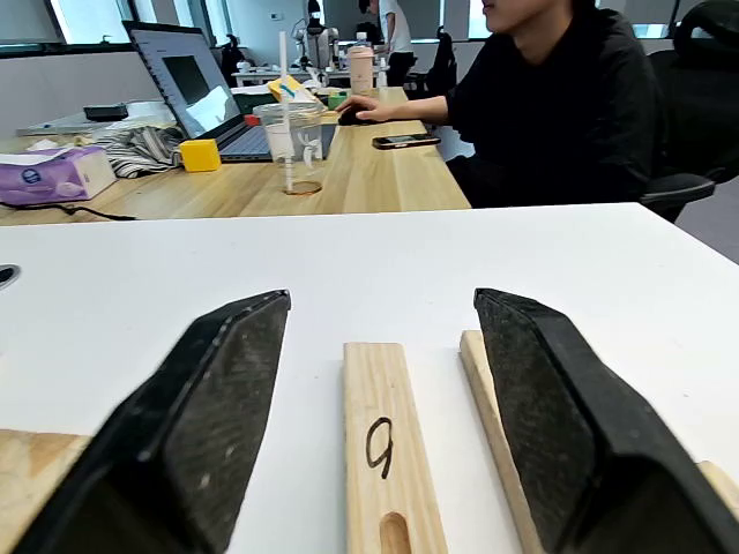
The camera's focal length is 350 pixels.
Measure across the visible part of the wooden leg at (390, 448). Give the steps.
Real size: about 3.5 cm
Edges: (345, 449), (423, 448)
Size in the image = sqrt((423 - 345)^2 + (449 - 448)^2) = 78 px
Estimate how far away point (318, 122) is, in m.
0.536
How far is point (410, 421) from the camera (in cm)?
16.5
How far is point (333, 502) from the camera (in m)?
0.160
